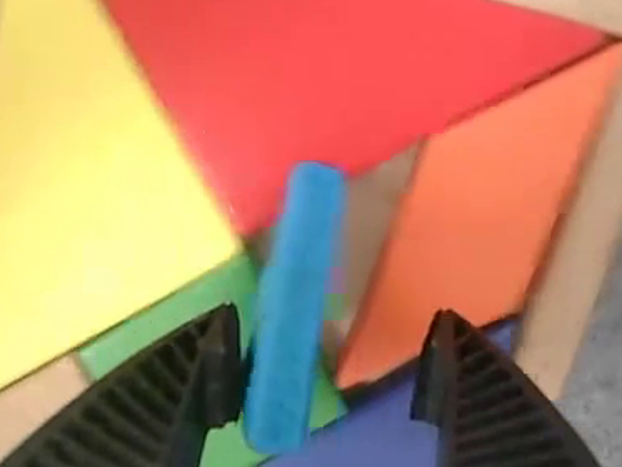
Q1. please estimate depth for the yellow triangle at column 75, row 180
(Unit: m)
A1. approximately 0.129 m

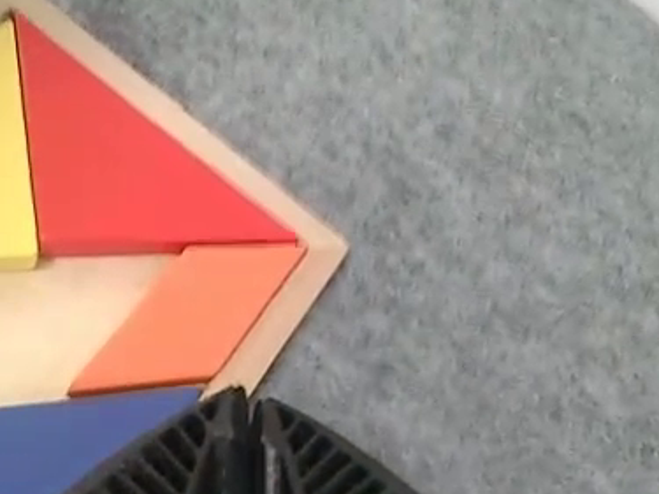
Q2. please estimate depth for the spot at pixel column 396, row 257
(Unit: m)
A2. approximately 0.243 m

